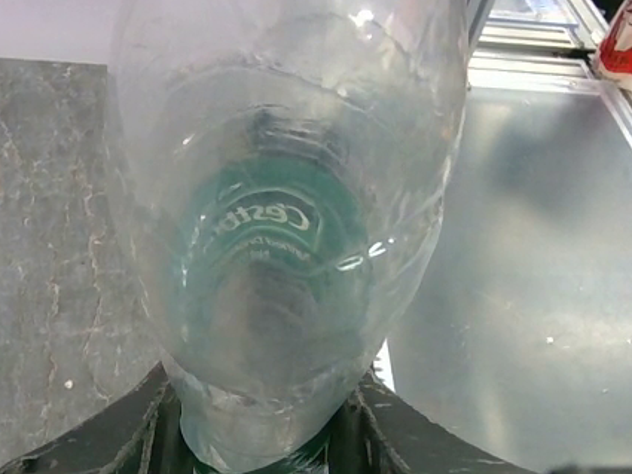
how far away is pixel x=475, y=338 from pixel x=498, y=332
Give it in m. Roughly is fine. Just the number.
0.03

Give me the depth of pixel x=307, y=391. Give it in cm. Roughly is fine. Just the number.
10

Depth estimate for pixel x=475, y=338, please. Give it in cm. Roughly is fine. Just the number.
57

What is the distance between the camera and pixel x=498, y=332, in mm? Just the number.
580

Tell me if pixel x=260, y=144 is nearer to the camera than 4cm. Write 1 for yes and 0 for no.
0

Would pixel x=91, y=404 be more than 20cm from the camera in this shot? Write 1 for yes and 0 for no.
1

